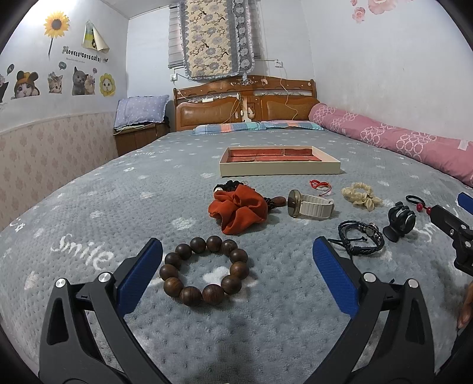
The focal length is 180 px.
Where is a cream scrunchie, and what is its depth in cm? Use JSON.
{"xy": [367, 199], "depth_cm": 27.1}
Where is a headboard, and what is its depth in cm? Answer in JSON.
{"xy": [257, 97], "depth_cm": 198.4}
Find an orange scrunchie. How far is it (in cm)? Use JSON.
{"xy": [240, 208], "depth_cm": 25.4}
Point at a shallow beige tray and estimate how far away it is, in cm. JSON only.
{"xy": [329, 165], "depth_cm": 44.0}
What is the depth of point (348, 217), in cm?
25.3
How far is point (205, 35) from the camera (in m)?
1.66
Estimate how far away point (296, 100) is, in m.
1.95
